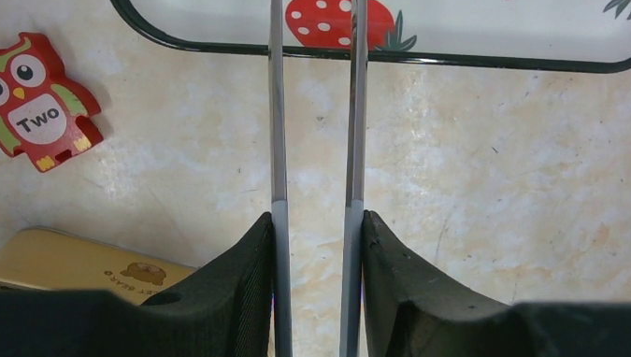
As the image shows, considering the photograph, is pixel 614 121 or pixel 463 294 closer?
pixel 463 294

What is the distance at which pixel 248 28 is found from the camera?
0.238 meters

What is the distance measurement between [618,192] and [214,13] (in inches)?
12.77

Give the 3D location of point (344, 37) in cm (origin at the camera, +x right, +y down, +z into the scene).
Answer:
(1.8, -8.5, 24.3)

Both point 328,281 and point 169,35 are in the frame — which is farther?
point 328,281

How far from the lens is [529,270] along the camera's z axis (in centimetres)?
32.4

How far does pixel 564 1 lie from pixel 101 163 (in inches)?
12.50

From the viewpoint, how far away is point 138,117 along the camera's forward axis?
0.826 ft

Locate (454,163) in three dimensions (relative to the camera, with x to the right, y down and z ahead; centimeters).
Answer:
(9.9, -1.1, 28.7)

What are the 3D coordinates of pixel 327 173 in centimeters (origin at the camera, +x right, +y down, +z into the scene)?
(0.8, -0.4, 27.8)

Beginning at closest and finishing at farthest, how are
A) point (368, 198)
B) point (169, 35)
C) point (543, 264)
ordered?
1. point (169, 35)
2. point (368, 198)
3. point (543, 264)

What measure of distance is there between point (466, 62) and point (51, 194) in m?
0.277

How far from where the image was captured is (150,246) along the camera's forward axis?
0.279 meters

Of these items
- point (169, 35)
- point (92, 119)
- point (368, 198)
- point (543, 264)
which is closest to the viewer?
point (169, 35)

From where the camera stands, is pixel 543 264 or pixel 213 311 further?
pixel 543 264

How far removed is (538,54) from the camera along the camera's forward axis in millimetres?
263

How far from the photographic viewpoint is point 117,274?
0.827 feet

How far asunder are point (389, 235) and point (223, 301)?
0.062m

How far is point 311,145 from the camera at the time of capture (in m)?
0.271

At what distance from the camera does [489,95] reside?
0.275m

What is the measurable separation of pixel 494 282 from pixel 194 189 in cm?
24.3

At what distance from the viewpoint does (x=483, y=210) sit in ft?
0.990

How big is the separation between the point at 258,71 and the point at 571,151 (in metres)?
0.235
